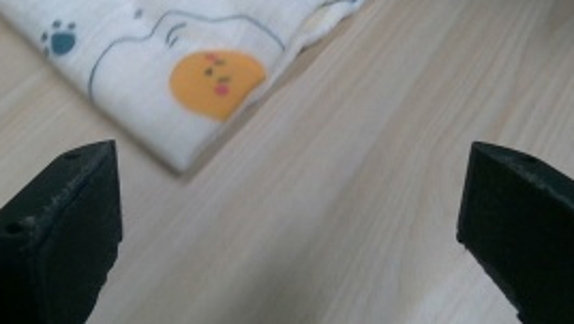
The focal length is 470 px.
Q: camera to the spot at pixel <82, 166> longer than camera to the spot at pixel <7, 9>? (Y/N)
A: N
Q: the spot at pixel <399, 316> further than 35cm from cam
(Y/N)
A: N
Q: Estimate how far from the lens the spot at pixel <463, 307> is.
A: 16.0cm
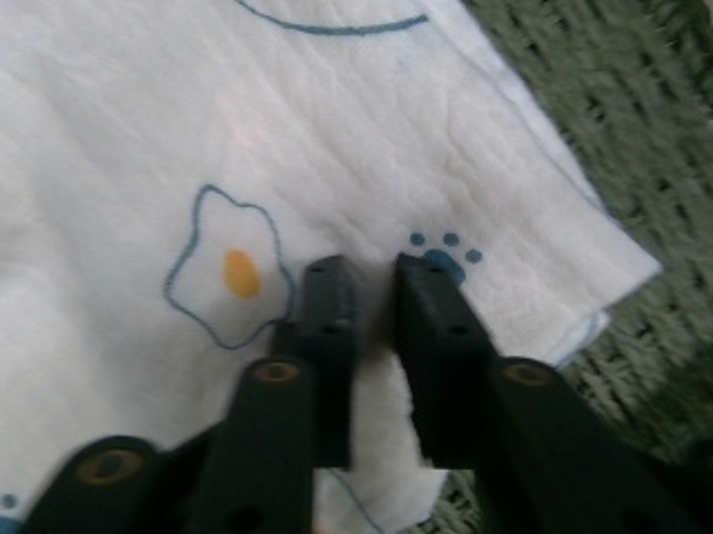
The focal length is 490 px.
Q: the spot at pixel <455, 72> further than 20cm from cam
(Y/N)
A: N
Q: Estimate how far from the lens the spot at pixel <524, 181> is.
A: 11.8cm
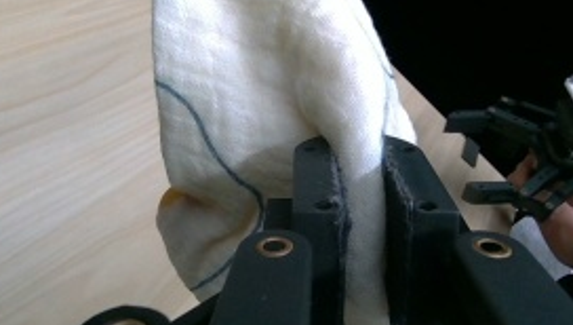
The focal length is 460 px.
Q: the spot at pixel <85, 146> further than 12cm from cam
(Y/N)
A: Y
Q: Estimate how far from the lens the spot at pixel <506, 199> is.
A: 38.4cm
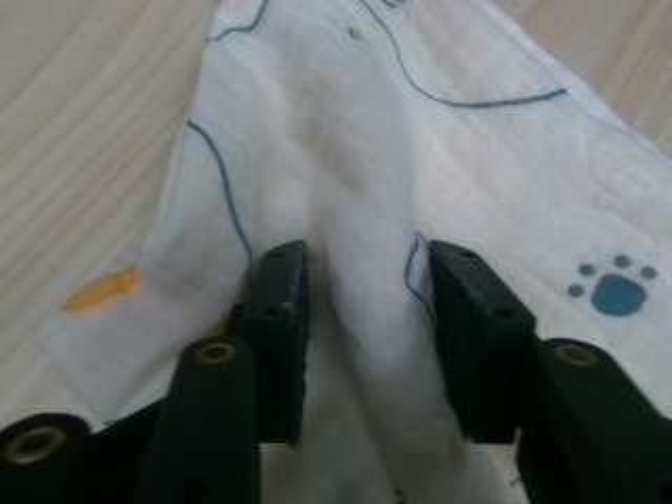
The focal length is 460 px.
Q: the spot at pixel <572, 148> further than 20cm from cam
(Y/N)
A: N
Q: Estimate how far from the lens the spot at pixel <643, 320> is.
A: 11.7cm
